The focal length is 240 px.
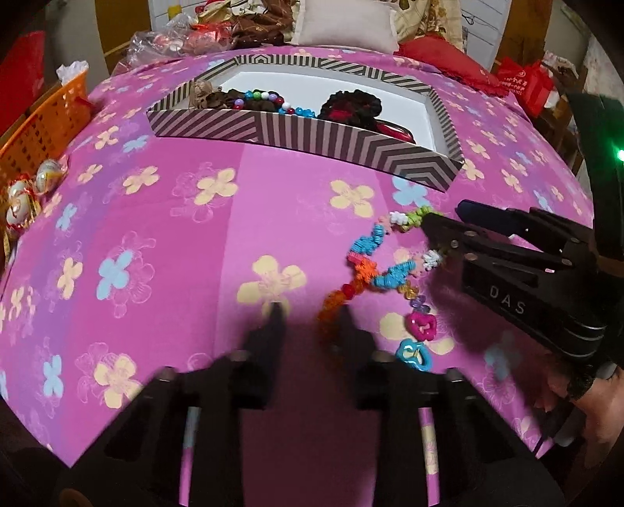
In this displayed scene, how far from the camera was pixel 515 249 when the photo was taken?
8.9 centimetres

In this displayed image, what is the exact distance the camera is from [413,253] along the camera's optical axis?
155 millimetres

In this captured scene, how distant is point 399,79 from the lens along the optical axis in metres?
0.277

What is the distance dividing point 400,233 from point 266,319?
0.358 ft

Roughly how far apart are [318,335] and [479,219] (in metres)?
0.149

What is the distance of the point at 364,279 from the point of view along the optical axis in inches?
5.36

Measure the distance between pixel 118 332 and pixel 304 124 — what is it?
0.677 feet

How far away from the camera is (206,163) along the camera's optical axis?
19.4 centimetres

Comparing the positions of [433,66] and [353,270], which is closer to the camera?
[353,270]

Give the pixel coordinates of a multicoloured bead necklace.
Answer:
[391,279]

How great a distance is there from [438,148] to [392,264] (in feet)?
0.547

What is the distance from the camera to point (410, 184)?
7.54 inches

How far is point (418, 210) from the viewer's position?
171mm

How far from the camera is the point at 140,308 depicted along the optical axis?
0.407 ft

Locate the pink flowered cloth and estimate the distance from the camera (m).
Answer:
(164, 242), 0.150 m

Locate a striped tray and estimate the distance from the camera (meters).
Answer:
(304, 135), 0.185 meters

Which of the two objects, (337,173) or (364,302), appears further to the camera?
(337,173)

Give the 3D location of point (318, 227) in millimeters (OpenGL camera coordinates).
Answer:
(7, 19, -162)

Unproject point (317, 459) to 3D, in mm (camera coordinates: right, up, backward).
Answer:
(5, -104, -90)

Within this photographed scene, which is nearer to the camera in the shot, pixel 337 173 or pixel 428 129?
pixel 337 173
